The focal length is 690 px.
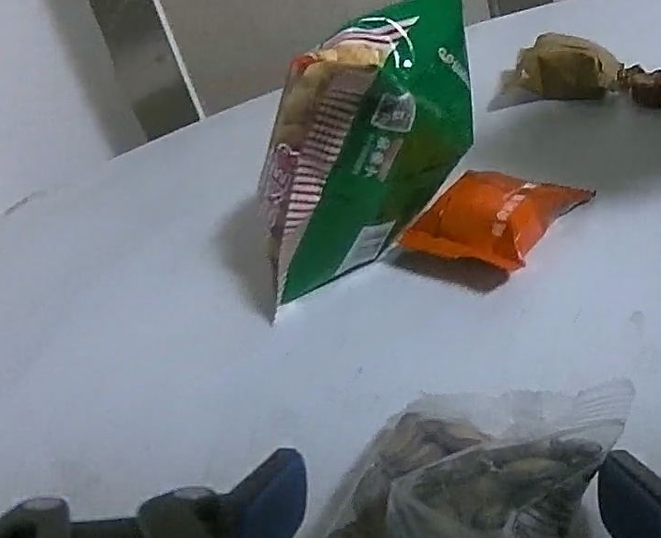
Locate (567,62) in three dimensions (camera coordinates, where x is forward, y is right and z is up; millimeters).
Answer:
(338, 123, 112)

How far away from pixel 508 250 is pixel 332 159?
0.232 ft

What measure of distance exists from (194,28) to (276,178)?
1.204 feet

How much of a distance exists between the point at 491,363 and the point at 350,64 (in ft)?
0.35

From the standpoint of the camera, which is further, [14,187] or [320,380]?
[14,187]

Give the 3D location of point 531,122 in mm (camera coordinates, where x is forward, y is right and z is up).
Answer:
(342, 103, 77)

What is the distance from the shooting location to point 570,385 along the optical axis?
196 millimetres

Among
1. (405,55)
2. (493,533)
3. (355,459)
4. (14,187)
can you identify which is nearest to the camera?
(493,533)

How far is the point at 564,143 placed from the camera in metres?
0.32

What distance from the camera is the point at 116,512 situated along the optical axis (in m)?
0.22

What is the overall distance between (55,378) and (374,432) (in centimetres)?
16.6

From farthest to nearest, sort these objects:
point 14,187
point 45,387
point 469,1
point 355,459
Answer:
point 14,187
point 469,1
point 45,387
point 355,459

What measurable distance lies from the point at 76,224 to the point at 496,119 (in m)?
0.27

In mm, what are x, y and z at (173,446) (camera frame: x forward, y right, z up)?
(234, -57, -62)

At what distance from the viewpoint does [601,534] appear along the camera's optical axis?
151 millimetres

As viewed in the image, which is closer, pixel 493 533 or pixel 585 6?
pixel 493 533

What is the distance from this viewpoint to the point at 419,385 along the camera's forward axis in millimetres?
219

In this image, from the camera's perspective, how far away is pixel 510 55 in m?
0.43

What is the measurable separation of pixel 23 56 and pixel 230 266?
41.8 cm

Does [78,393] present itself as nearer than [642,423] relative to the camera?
No

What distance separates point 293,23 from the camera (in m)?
0.57

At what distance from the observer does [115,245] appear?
1.270 feet

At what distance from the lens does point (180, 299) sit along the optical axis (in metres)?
0.31
